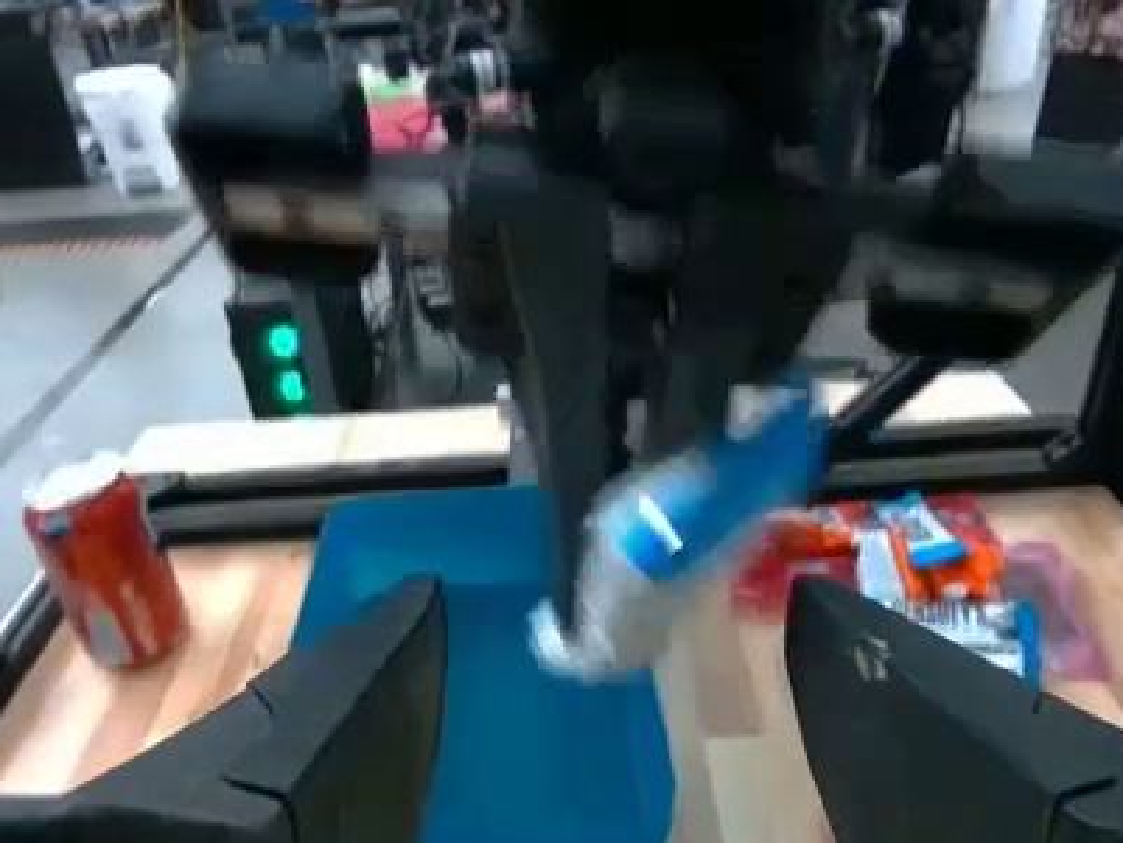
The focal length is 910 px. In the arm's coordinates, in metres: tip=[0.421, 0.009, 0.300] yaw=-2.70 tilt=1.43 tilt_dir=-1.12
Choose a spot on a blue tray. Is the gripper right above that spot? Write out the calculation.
Blue tray: pixel (553, 779)
Spot straight below the gripper: below the image
Error right in the image ~ -0.034 m
Error up in the image ~ 0.248 m
Image right, in the arm's axes = (cos(yaw), sin(yaw)) = (cos(-2.70), sin(-2.70)) = (-0.904, -0.427)
Image up, in the arm's axes = (-sin(yaw), cos(yaw)) = (0.427, -0.904)
Move = error right * image right + error up * image up = -0.034 * (-0.904, -0.427) + 0.248 * (0.427, -0.904) = (0.137, -0.210) m
Goal = tip + move = (0.421, 0.009) + (0.137, -0.210) = (0.558, -0.201) m
Length of the move = sqrt(0.137**2 + (-0.210)**2) = 0.251 m
Lined up (within 0.02 m)? 0.251 >= 0.02, so no
